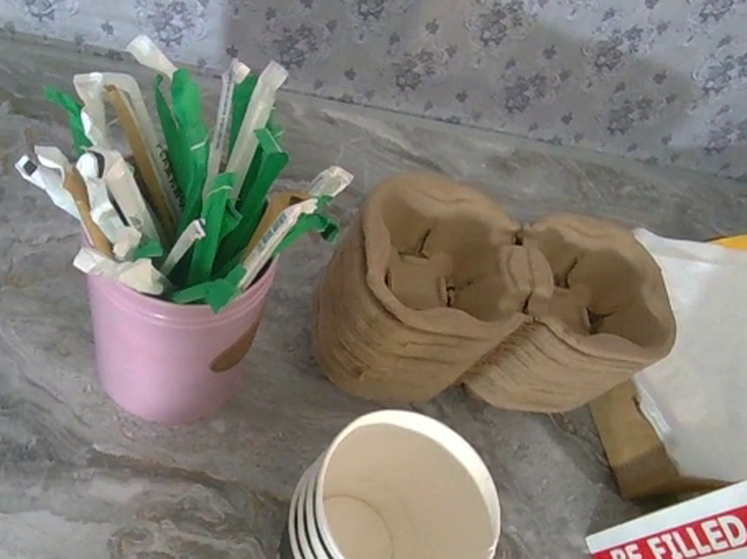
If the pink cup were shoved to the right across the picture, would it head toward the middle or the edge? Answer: the middle
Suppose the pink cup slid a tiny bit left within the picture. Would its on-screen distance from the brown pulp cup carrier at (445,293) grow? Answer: yes
